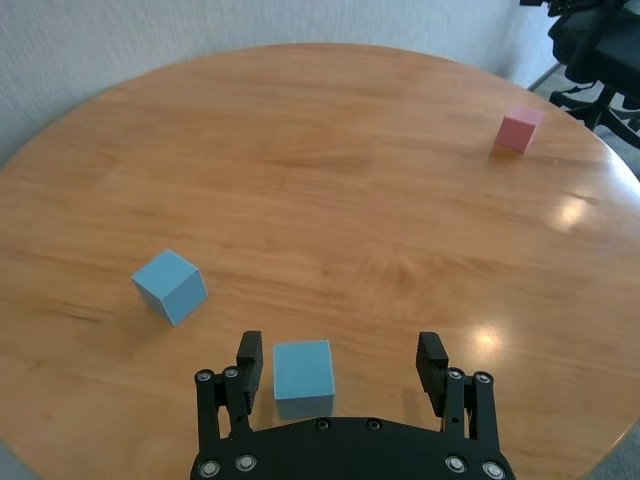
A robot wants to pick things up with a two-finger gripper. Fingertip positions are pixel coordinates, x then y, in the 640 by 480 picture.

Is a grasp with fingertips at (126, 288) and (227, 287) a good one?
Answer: Yes

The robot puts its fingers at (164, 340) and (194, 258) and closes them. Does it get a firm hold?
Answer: Yes

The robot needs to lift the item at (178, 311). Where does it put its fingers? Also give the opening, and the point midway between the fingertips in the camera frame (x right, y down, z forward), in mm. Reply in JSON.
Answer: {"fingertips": [[144, 324], [201, 269]], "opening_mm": 53, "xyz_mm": [-94, 34, 261]}

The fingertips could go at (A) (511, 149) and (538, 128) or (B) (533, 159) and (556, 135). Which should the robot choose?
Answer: A

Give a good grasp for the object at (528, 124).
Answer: [[492, 126], [543, 143]]

